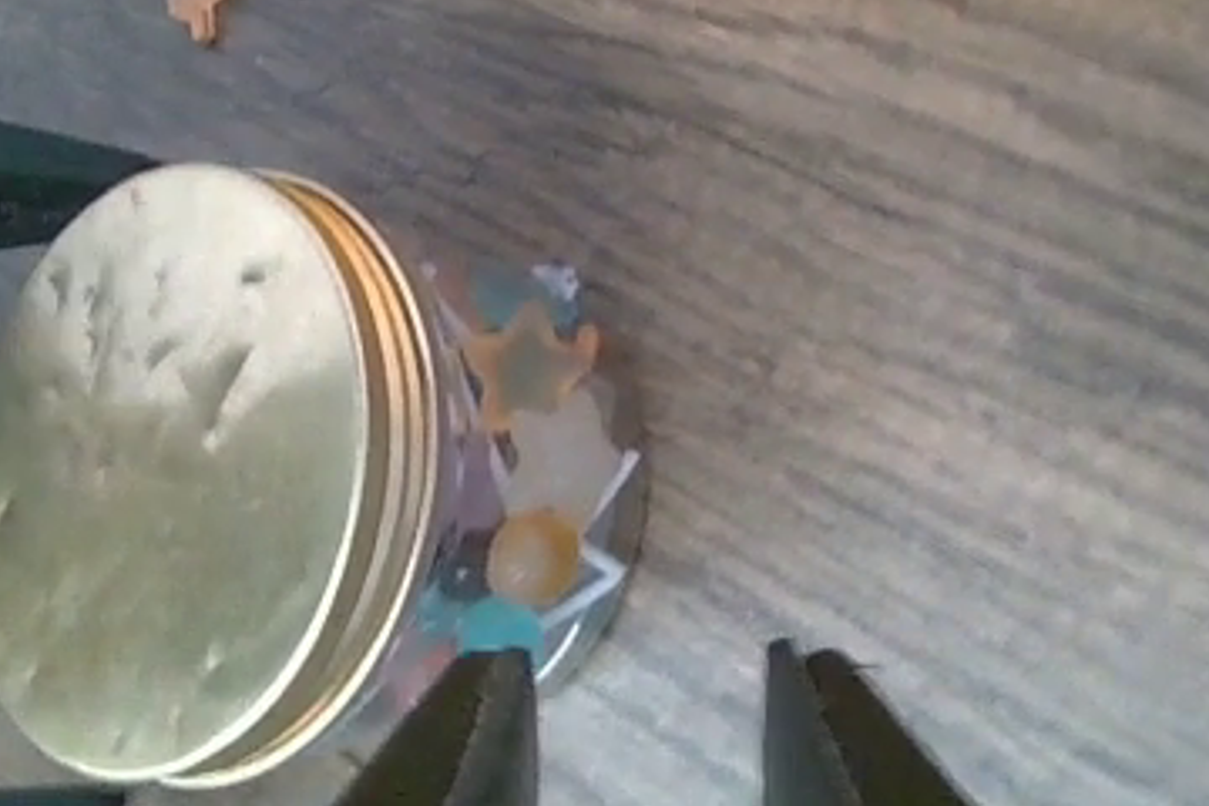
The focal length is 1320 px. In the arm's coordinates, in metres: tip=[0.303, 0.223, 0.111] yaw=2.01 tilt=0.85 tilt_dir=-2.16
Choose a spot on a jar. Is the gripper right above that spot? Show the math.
Jar: pixel (290, 458)
Going straight down, the gripper lands at: (1008, 674)
Error right in the image ≈ -0.068 m
Error up in the image ≈ 0.027 m
Image right, in the arm's axes = (cos(yaw), sin(yaw)) = (cos(2.01), sin(2.01)) = (-0.425, 0.905)
Image up, in the arm's axes = (-sin(yaw), cos(yaw)) = (-0.905, -0.425)
Move = error right × image right + error up × image up = -0.068 × (-0.425, 0.905) + 0.027 × (-0.905, -0.425) = (0.004, -0.073) m
Target = tip + move = (0.303, 0.223) + (0.004, -0.073) = (0.307, 0.150) m
Length of the move = √(0.004² + (-0.073)²) = 0.073 m
Lined up (within 0.02 m)? 0.073 ≥ 0.02, so no
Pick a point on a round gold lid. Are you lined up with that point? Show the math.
Round gold lid: pixel (172, 448)
Going straight down, the gripper lands at: (1008, 674)
Error right in the image ≈ -0.091 m
Error up in the image ≈ 0.028 m
Image right, in the arm's axes = (cos(yaw), sin(yaw)) = (cos(2.01), sin(2.01)) = (-0.425, 0.905)
Image up, in the arm's axes = (-sin(yaw), cos(yaw)) = (-0.905, -0.425)
Move = error right × image right + error up × image up = -0.091 × (-0.425, 0.905) + 0.028 × (-0.905, -0.425) = (0.013, -0.094) m
Target = tip + move = (0.303, 0.223) + (0.013, -0.094) = (0.316, 0.129) m
Length of the move = √(0.013² + (-0.094)²) = 0.095 m
Lined up (within 0.02 m)? 0.095 ≥ 0.02, so no
